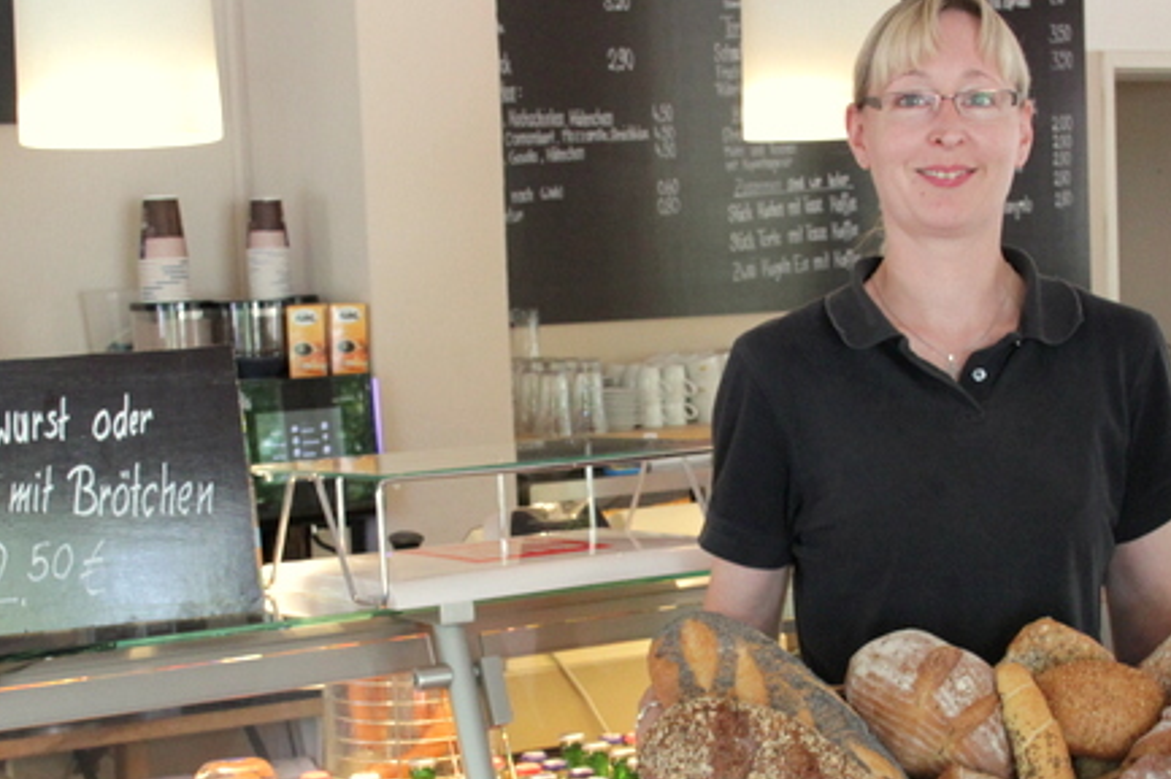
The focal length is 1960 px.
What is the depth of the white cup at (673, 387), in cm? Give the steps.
Edges: (673, 356), (676, 426)
True span: about 17.2 cm
Span in pixels = sqrt((676 - 673)^2 + (426 - 356)^2) = 70 px
Distance from the camera = focal length * true span / span in pixels = 1960 * 17.2 / 70 = 481.6 cm
